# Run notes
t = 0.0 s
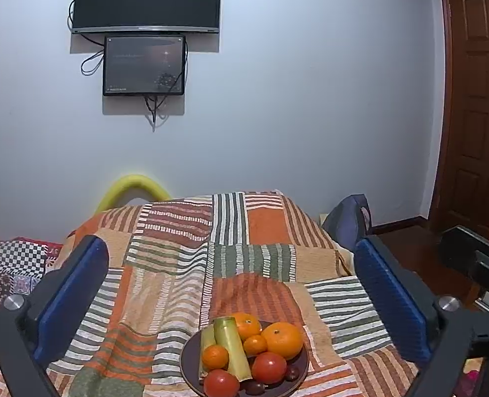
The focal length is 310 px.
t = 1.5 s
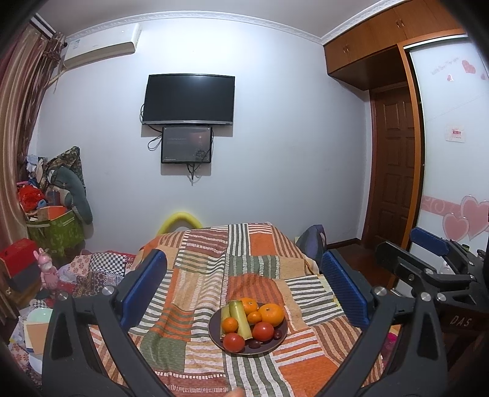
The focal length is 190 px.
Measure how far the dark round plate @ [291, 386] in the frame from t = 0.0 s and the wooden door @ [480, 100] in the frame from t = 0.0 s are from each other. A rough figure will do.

7 ft

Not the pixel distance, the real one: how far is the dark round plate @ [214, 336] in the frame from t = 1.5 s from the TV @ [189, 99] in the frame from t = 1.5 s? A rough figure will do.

5 ft

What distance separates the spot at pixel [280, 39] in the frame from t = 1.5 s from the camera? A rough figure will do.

5 ft

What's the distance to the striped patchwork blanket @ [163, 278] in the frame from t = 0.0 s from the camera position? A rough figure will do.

2 ft

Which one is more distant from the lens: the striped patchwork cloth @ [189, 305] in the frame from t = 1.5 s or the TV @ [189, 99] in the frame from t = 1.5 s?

The TV

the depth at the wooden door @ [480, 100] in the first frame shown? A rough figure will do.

5 ft

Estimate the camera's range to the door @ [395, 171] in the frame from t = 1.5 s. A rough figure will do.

5 ft

